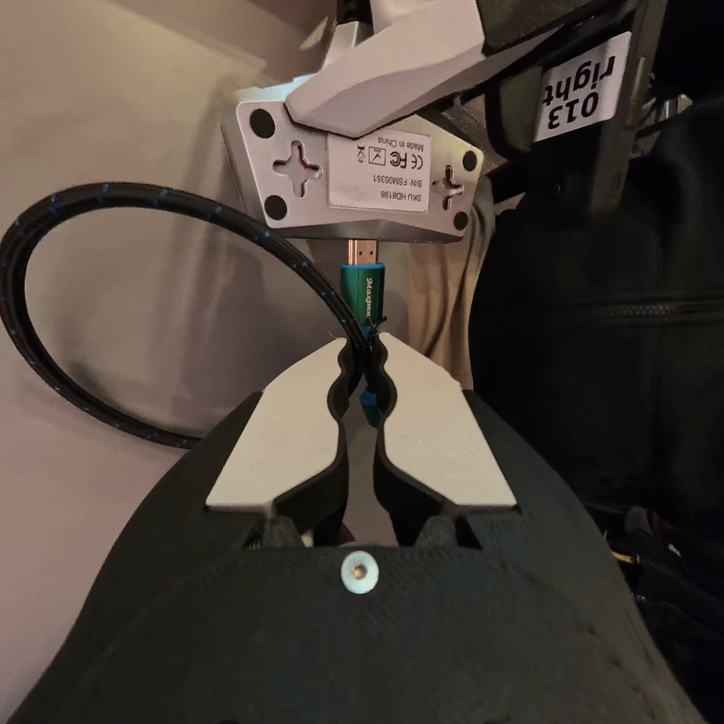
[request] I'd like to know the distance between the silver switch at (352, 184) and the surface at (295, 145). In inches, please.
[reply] 0.9 in
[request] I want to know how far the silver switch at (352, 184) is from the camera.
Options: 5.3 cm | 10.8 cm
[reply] 10.8 cm
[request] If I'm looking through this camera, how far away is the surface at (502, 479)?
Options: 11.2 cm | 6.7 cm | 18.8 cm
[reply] 6.7 cm
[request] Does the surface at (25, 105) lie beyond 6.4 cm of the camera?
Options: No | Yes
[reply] Yes
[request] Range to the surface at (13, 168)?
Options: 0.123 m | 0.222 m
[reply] 0.123 m
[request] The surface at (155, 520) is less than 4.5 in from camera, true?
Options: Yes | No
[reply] Yes
